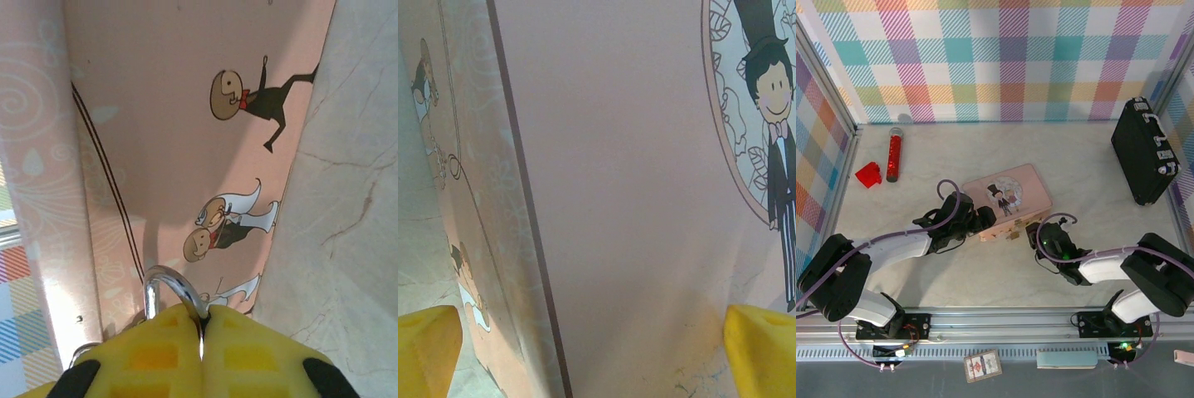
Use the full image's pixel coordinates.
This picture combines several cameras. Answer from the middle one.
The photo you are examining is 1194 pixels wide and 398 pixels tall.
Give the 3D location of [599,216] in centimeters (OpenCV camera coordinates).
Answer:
(0.1, 0.4, 6.8)

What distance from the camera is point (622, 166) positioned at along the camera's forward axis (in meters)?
0.07

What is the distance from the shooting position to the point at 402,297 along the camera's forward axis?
0.387ft

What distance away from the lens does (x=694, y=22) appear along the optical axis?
8.5cm

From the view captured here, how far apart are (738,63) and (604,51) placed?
0.161 feet

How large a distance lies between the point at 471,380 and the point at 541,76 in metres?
0.13

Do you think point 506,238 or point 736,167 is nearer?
point 506,238

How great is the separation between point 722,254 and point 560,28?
0.231 ft

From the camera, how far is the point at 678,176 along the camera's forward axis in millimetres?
82

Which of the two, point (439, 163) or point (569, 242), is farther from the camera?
point (439, 163)

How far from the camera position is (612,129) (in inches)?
2.74

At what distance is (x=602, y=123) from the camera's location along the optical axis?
68 millimetres

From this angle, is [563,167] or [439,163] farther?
[439,163]

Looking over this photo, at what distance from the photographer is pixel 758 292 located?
0.338 ft

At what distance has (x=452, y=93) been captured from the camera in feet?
0.24

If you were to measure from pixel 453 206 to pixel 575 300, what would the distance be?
56 millimetres

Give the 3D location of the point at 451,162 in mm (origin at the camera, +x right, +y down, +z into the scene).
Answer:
(-40, -10, 88)
